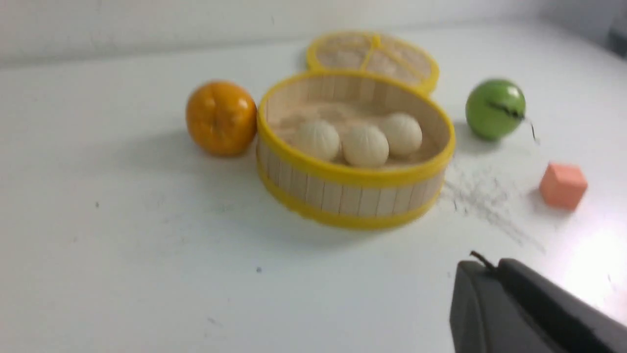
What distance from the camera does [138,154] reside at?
0.51 metres

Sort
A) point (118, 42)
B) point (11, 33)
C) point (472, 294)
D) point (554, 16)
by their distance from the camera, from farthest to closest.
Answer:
point (554, 16) > point (118, 42) > point (11, 33) > point (472, 294)

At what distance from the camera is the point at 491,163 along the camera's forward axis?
1.843 feet

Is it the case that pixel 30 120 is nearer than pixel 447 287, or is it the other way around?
pixel 447 287

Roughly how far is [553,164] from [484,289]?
482 millimetres

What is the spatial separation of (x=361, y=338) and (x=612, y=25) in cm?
113.7

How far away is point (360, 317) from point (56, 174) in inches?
13.60

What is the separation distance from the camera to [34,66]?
63.7cm

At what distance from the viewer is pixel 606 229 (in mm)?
490

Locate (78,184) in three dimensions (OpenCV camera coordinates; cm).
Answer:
(-24.5, 0.2, 45.8)

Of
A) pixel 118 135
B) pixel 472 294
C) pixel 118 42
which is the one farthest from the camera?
pixel 118 42

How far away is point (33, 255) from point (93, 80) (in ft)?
1.07

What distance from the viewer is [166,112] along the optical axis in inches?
22.87

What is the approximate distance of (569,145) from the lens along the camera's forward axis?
618mm

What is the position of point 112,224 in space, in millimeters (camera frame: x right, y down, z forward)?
(-192, 40, 420)

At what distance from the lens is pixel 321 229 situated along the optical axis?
1.450 feet

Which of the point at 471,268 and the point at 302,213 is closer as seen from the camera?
the point at 471,268

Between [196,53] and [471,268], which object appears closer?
[471,268]

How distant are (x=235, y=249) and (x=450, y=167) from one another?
28.8 cm

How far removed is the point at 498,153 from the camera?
1.917ft

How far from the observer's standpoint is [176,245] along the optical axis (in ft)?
1.34

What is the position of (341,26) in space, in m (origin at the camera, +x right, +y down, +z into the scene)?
(0.047, -0.285, 0.815)

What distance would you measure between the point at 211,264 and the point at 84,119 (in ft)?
0.95
